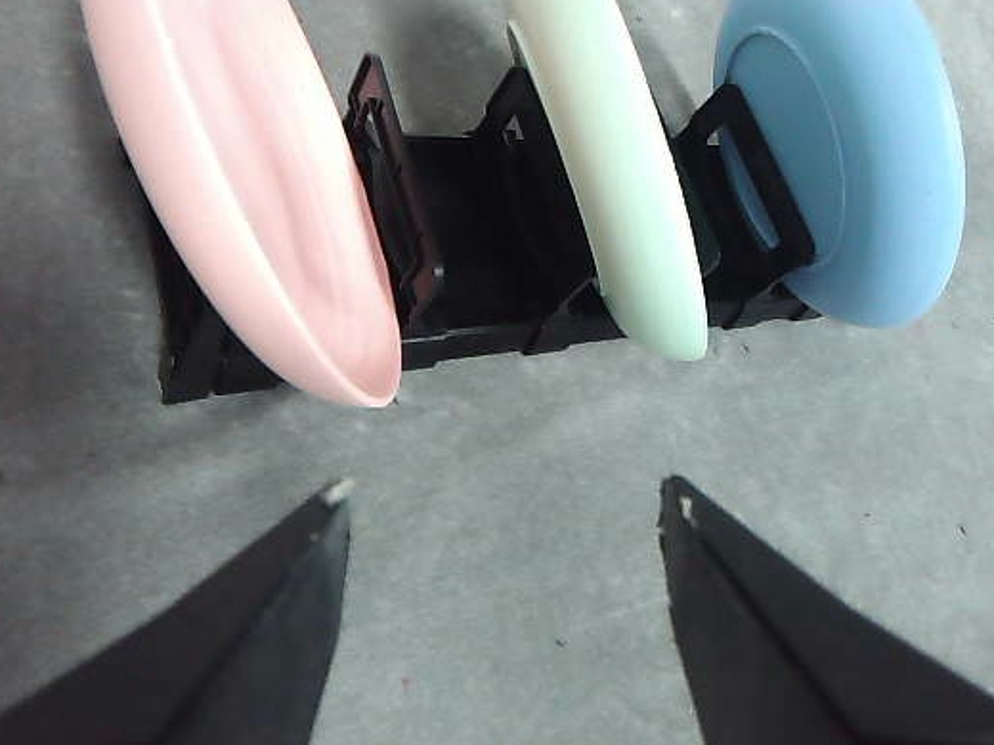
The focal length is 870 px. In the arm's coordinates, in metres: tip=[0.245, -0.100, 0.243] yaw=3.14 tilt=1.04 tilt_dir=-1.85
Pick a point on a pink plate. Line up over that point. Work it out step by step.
Pink plate: pixel (236, 125)
Where the gripper would land: (233, 744)
Error right in the picture ≈ -0.047 m
Error up in the picture ≈ 0.182 m
Picture right, in the arm's axes = (cos(yaw), sin(yaw)) = (cos(3.14), sin(3.14)) = (-1.000, 0.002)
Picture up, in the arm's axes = (-sin(yaw), cos(yaw)) = (-0.002, -1.000)
Move = error right * picture right + error up * picture up = -0.047 * (-1.000, 0.002) + 0.182 * (-0.002, -1.000) = (0.047, -0.182) m
New position = tip + move = (0.245, -0.100) + (0.047, -0.182) = (0.292, -0.282) m
Distance to move = sqrt(0.047^2 + (-0.182)^2) = 0.188 m
Lined up to begin with (within 0.02 m)? 0.188 >= 0.02, so no
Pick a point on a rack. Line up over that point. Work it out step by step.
Rack: pixel (473, 249)
Where the gripper would land: (233, 744)
Error right in the picture ≈ 0.070 m
Error up in the picture ≈ 0.212 m
Picture right, in the arm's axes = (cos(yaw), sin(yaw)) = (cos(3.14), sin(3.14)) = (-1.000, 0.002)
Picture up, in the arm's axes = (-sin(yaw), cos(yaw)) = (-0.002, -1.000)
Move = error right * picture right + error up * picture up = 0.070 * (-1.000, 0.002) + 0.212 * (-0.002, -1.000) = (-0.070, -0.212) m
New position = tip + move = (0.245, -0.100) + (-0.070, -0.212) = (0.175, -0.312) m
Distance to move = sqrt((-0.070)^2 + (-0.212)^2) = 0.223 m
Lined up to begin with (within 0.02 m)? 0.223 >= 0.02, so no
